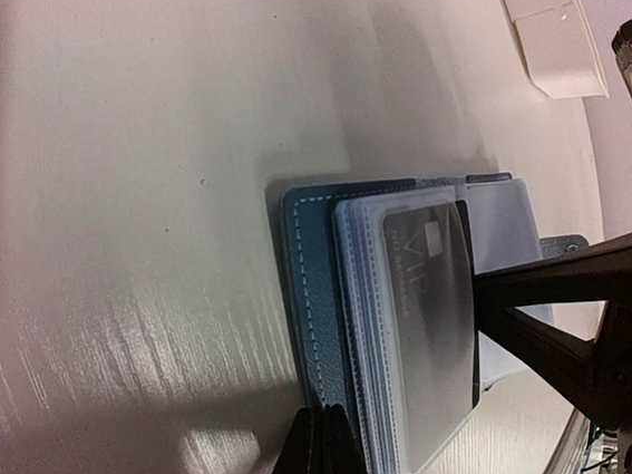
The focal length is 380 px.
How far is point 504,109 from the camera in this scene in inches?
8.39

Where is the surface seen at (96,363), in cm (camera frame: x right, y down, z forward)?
(-4.4, 2.5, 6.4)

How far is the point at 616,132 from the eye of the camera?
1.656 ft

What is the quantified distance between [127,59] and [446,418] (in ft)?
0.475

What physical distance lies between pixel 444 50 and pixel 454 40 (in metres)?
0.018

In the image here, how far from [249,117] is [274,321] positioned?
2.03 inches

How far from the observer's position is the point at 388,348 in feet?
0.327

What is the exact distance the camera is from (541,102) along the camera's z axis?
0.285 meters

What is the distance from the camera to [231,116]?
3.48 inches

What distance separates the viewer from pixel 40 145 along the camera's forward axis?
0.059 meters

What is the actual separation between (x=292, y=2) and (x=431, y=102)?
0.248 feet

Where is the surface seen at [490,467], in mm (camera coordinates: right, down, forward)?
(104, 138, 182)

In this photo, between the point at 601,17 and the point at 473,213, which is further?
the point at 601,17

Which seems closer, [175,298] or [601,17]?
[175,298]

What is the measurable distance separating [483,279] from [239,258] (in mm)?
94

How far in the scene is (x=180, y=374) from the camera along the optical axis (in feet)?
0.250

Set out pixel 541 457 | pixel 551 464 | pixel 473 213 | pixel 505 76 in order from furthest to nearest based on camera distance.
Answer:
pixel 551 464 → pixel 541 457 → pixel 505 76 → pixel 473 213

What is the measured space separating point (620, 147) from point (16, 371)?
2.510 ft

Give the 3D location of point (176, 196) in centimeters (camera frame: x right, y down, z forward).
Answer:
(-3.0, -0.9, 7.9)

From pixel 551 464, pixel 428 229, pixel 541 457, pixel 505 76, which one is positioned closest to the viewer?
pixel 428 229

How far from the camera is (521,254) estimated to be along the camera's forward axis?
0.543 ft

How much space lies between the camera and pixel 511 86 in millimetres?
229

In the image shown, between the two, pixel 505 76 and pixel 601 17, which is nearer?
pixel 505 76
